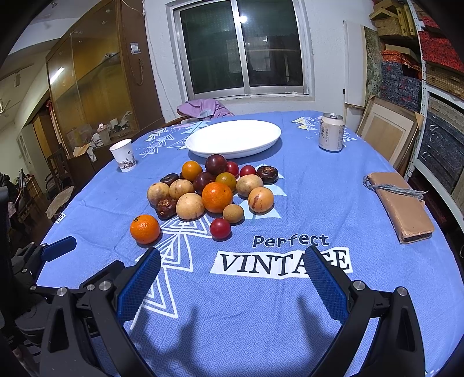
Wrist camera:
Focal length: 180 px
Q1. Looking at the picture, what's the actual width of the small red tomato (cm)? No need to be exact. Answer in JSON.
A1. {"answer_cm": 3}

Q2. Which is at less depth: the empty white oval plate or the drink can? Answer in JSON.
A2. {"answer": "drink can"}

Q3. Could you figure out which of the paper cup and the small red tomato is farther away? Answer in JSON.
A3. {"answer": "paper cup"}

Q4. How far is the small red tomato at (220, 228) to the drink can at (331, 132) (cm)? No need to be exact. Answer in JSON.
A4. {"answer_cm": 35}

